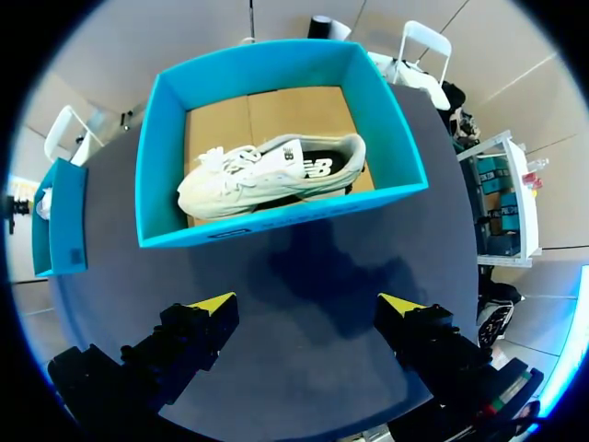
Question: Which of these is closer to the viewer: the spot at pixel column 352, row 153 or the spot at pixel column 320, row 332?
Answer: The spot at pixel column 352, row 153 is the nearer one.

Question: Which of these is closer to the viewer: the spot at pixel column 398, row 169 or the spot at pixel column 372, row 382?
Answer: The spot at pixel column 398, row 169 is the nearer one.

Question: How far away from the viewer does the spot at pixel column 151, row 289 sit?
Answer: The camera is 28.3cm from the spot at pixel column 151, row 289.

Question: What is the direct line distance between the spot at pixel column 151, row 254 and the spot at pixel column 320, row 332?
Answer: They're about 36.5cm apart.

